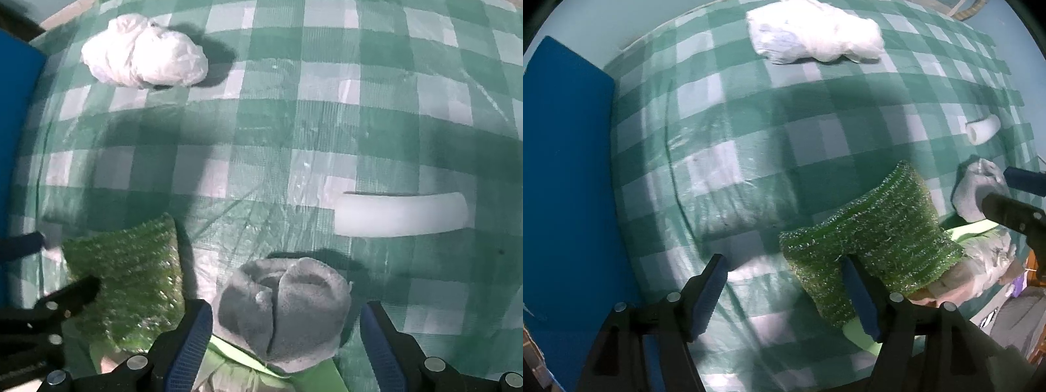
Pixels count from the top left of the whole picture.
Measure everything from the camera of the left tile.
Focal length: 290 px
Question: To grasp the grey sock ball at (286, 310), what opening width is needed?
Answer: Roughly 58 millimetres.

Question: How far into the scene is the grey sock ball at (286, 310), counting from the camera?
Answer: Roughly 119 millimetres.

